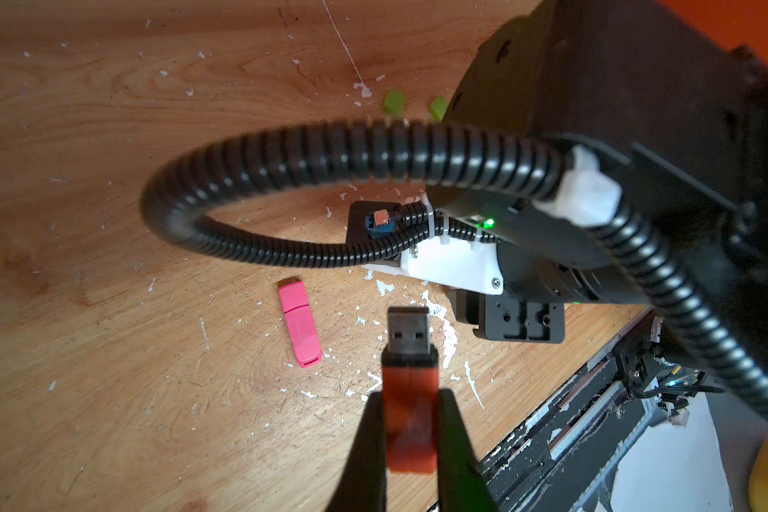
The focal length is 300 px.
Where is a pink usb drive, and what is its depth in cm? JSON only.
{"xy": [292, 292], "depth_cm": 22.4}
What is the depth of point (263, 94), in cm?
22.9
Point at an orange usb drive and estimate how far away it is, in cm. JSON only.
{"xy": [410, 357], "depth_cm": 8.3}
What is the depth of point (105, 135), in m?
0.187
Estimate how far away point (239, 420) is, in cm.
20.8
